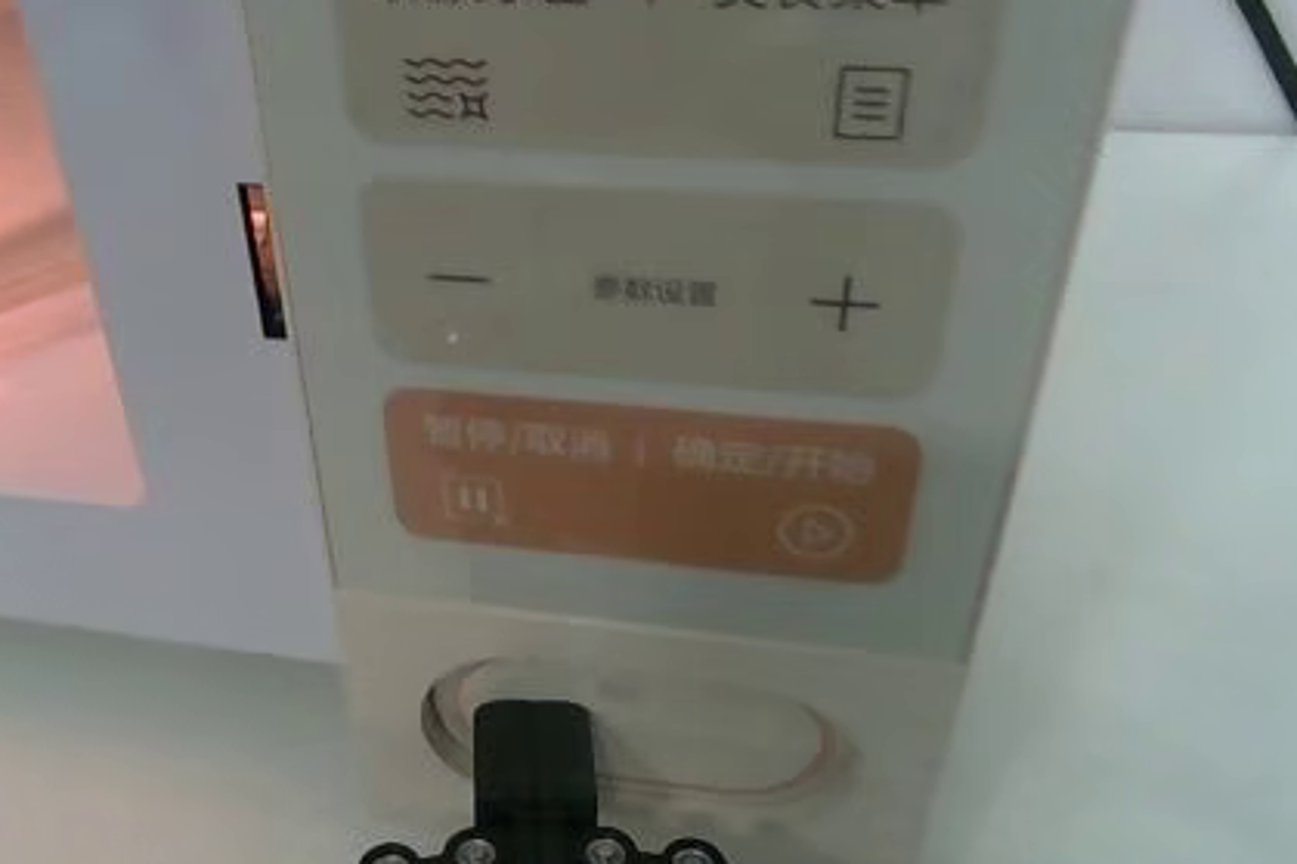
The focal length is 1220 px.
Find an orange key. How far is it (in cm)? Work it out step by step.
Position in the image: (654, 481)
Endpoints: (390, 464), (914, 508)
Size in the image = √((914 − 390)² + (508 − 464)²) = 526 px
Physical size ≈ 6.0 cm
Distance from the camera = focal length × physical size / size in the image = 1220 × 6.0 / 526 = 13.9 cm
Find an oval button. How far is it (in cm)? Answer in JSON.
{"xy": [719, 741], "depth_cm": 16.1}
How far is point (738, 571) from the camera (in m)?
0.143
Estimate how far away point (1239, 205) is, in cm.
36.2
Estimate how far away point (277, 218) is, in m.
0.130
